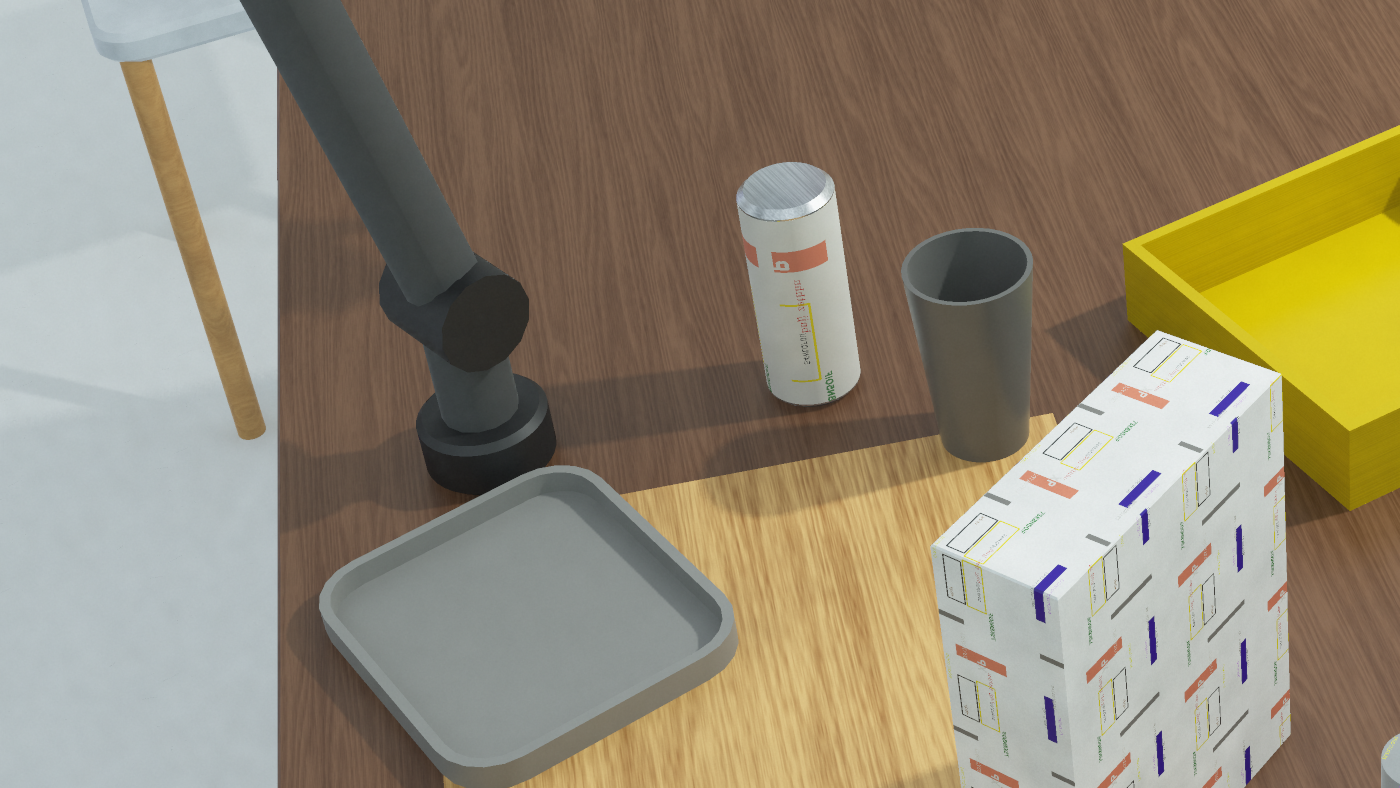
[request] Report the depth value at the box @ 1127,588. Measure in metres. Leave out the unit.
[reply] 1.13
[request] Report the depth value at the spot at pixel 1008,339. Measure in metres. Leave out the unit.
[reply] 1.44
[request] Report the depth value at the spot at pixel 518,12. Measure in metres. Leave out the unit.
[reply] 1.95
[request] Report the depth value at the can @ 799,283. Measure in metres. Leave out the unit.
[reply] 1.50
